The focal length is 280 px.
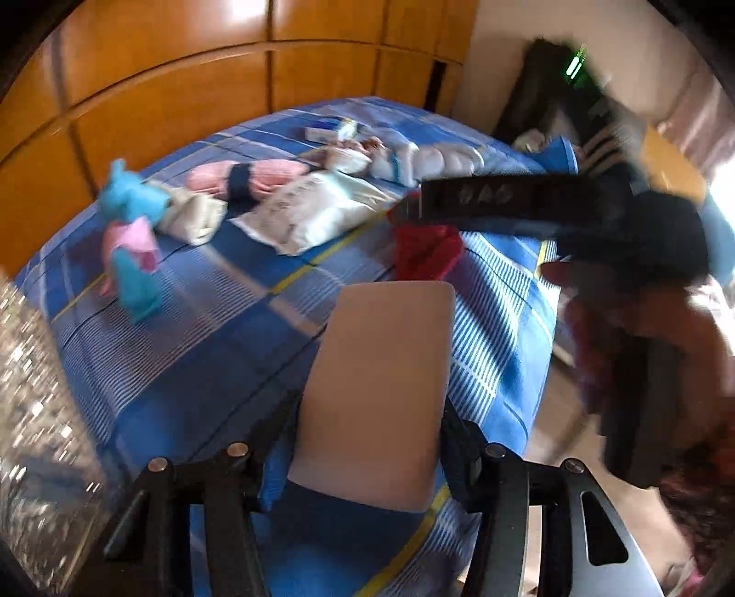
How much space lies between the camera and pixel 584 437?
62.9 centimetres

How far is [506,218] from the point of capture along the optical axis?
8.5 cm

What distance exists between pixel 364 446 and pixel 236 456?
4.6 centimetres

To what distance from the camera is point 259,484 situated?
2.45 inches

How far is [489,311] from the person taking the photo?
0.187 metres

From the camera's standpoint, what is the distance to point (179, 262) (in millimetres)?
191

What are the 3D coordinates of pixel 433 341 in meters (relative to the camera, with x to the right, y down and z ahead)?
(0.028, 0.008, 0.114)

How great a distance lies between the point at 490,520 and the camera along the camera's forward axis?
4.7 cm

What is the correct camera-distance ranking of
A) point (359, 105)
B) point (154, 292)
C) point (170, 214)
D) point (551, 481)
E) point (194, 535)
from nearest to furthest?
point (551, 481) → point (194, 535) → point (154, 292) → point (170, 214) → point (359, 105)

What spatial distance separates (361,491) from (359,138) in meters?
0.432

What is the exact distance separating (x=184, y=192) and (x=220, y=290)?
120mm

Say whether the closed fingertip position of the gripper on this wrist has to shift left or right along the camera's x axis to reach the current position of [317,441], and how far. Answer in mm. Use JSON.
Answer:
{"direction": "left", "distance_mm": 18}

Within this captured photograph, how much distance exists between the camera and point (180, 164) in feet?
0.950

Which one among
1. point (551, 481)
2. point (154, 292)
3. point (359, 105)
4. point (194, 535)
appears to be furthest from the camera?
point (359, 105)

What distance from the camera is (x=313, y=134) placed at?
33.4 cm

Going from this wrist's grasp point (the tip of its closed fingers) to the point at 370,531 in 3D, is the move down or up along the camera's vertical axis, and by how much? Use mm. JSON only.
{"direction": "down", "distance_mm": 66}

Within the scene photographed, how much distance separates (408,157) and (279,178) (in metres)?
0.132

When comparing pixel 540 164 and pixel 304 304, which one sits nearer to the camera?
pixel 304 304

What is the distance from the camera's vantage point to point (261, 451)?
0.072m

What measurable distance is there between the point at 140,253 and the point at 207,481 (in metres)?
0.178

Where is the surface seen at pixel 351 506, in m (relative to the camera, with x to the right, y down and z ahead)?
(-0.007, 0.089, 0.114)

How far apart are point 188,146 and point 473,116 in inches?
50.59

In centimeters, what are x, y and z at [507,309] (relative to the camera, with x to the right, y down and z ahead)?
(10.6, -0.8, 19.1)

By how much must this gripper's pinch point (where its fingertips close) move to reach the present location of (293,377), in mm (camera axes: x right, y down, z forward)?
(-39, -4, 18)

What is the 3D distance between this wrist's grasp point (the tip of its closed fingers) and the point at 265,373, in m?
0.058

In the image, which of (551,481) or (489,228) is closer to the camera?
(551,481)

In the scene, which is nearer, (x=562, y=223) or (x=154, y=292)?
(x=562, y=223)
